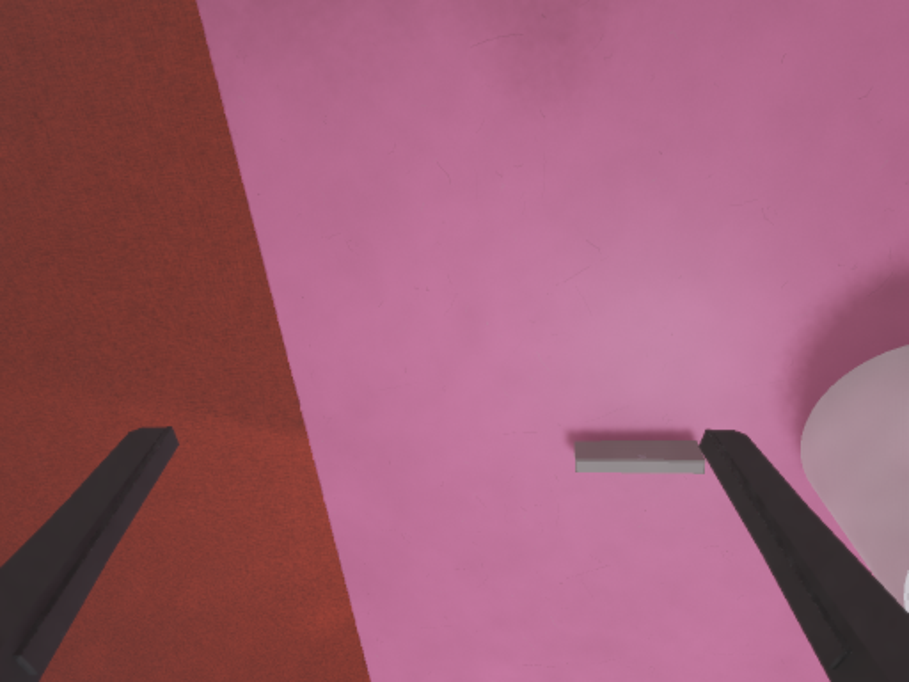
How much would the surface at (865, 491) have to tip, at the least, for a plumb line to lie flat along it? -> around 1°
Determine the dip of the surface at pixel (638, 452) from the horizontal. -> around 88°
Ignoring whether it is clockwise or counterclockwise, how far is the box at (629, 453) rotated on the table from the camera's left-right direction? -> around 7°
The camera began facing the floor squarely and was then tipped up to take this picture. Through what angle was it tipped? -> around 25°
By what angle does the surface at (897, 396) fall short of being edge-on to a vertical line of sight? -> around 1°
